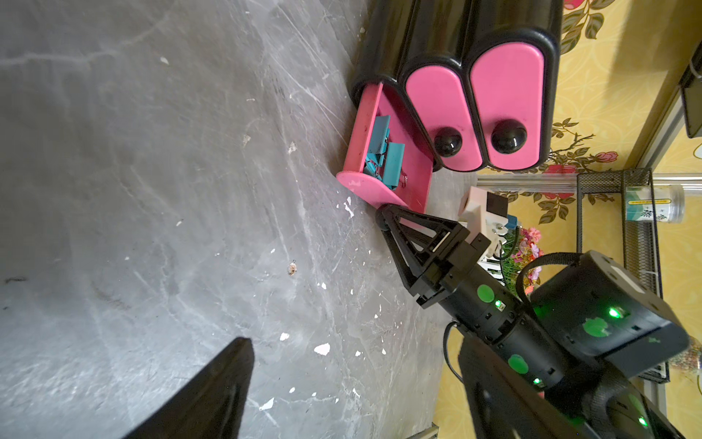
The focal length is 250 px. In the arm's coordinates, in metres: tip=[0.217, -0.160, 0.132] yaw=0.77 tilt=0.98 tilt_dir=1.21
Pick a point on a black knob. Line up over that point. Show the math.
Black knob: at (510, 131)
Spot straight below the gripper: (206, 278)
Gap right in the picture ≈ 0.192 m
Gap up in the picture ≈ 0.103 m
Picture right, in the arm's axes = (cos(yaw), sin(yaw)) = (cos(0.77), sin(0.77)) = (0.718, 0.696)
Picture up, in the arm's axes = (-sin(yaw), cos(yaw)) = (-0.696, 0.718)
Move = gap right * picture right + gap up * picture up = 0.192 * (0.718, 0.696) + 0.103 * (-0.696, 0.718) = (0.066, 0.208) m
Target = tip + move = (0.217, -0.160) + (0.066, 0.208) = (0.283, 0.048) m
Length of the move = sqrt(0.066^2 + 0.208^2) = 0.218 m
Lined up to begin with (within 0.02 m)? 0.218 >= 0.02, so no
